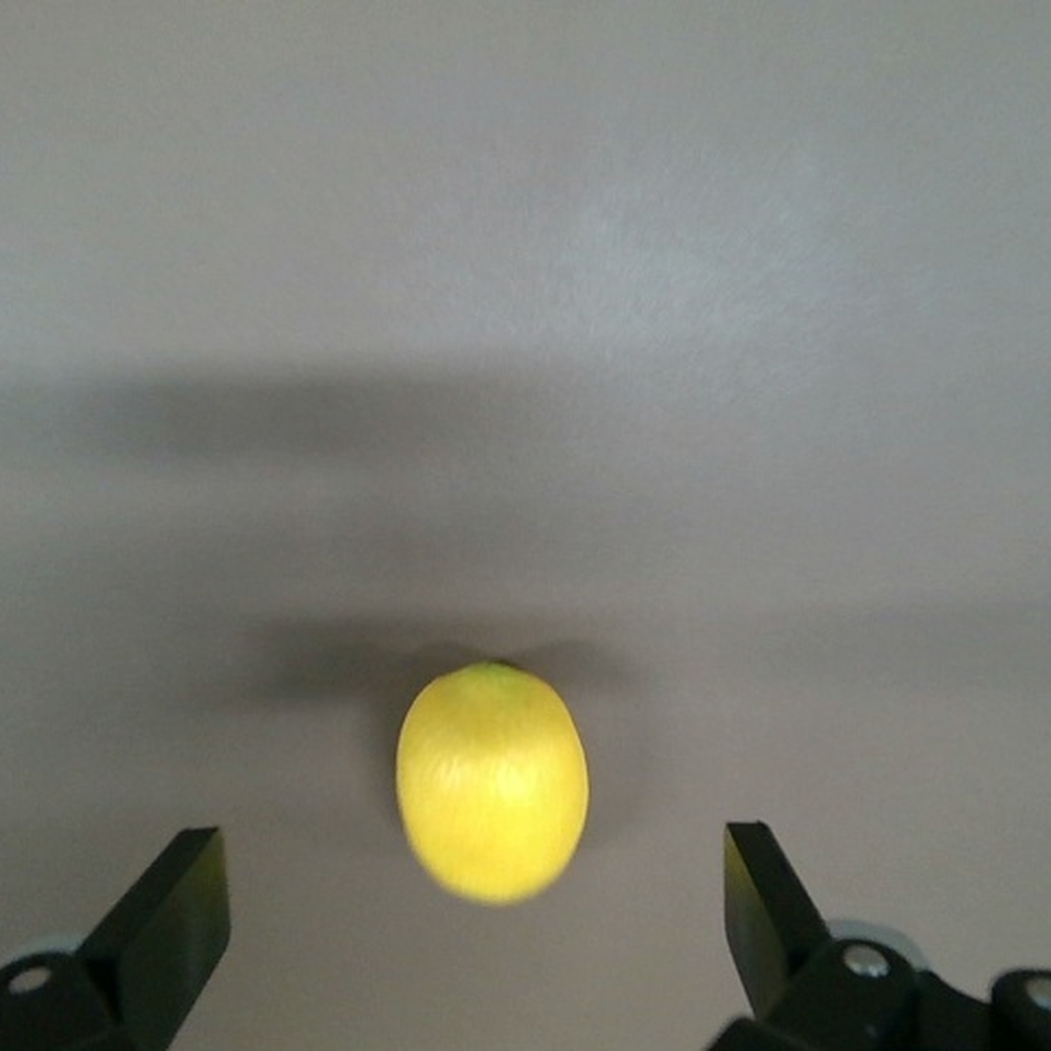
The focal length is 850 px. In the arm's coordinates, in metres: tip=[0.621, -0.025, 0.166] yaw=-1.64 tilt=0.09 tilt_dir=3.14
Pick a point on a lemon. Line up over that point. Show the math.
Lemon: pixel (491, 784)
Going straight down, the gripper lands at: (498, 595)
Gap right in the picture ≈ -0.002 m
Gap up in the picture ≈ -0.042 m
Picture right, in the arm's axes = (cos(yaw), sin(yaw)) = (cos(-1.64), sin(-1.64)) = (-0.069, -0.998)
Picture up, in the arm's axes = (-sin(yaw), cos(yaw)) = (0.998, -0.069)
Move = gap right × picture right + gap up × picture up = -0.002 × (-0.069, -0.998) + (-0.042) × (0.998, -0.069) = (-0.042, 0.005) m
New position = tip + move = (0.621, -0.025) + (-0.042, 0.005) = (0.579, -0.020) m
Length of the move = √((-0.042)² + 0.005²) = 0.042 m
Lined up already (within 0.02 m)? 0.042 ≥ 0.02, so no
